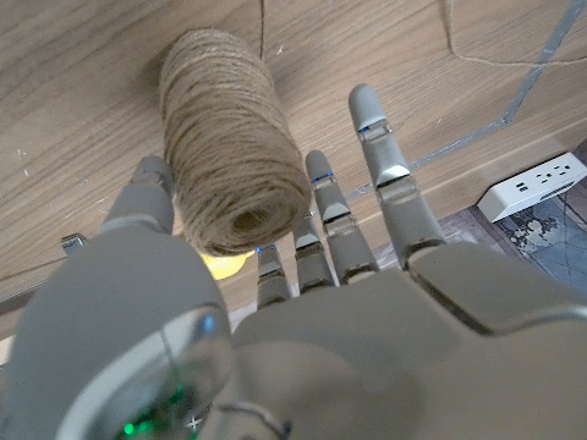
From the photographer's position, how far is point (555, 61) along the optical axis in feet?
1.011

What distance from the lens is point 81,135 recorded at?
0.170m

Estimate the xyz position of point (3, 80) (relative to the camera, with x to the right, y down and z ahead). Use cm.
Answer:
(-15.6, -6.9, 13.1)

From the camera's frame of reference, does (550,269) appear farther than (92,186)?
Yes

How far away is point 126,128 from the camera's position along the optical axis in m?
0.179

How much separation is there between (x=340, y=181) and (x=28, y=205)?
12.01 inches

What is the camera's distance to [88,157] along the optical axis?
0.184 m

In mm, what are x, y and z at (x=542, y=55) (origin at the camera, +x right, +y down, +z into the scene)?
(236, -145, 294)

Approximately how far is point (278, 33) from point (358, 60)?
0.071 m

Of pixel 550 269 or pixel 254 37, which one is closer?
pixel 254 37

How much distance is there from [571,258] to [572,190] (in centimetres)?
13.3

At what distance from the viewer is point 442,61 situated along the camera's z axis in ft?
0.817

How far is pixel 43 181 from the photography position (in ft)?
0.604

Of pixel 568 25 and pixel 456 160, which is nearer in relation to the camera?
pixel 568 25

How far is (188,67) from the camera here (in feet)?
0.420

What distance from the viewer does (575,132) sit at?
483mm

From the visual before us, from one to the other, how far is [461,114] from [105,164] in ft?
1.172
